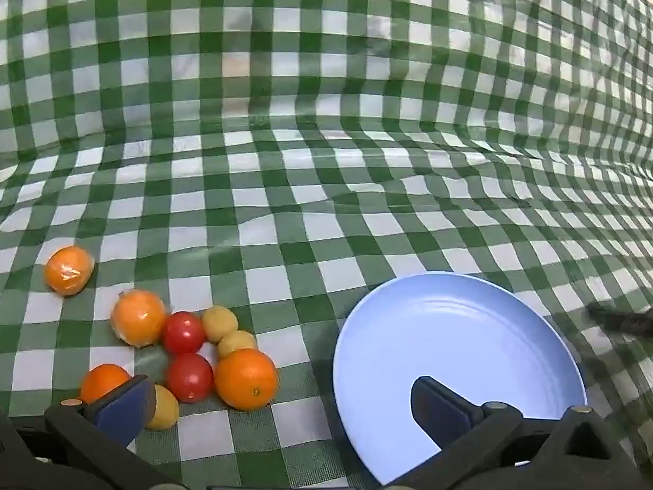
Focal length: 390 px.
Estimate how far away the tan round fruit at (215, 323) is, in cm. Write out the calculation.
Real size ≈ 2.2 cm
Edges: (205, 331), (232, 312)
Size in the image = √((232 − 205)² + (331 − 312)²) = 33 px
Distance from the camera = focal length × real size ÷ size in the image = 390 × 2.2 ÷ 33 = 26.0 cm
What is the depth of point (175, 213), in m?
0.348
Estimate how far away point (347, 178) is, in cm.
41.0
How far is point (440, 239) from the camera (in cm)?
35.2
